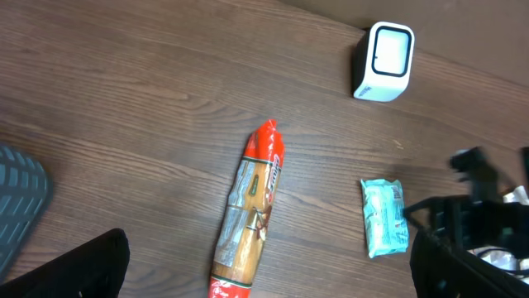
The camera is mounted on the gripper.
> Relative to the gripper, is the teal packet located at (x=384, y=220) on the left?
No
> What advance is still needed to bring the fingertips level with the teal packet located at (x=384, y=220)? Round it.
Around 11 in
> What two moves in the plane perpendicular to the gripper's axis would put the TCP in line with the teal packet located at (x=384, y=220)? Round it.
Right by 8 in, then down by 9 in
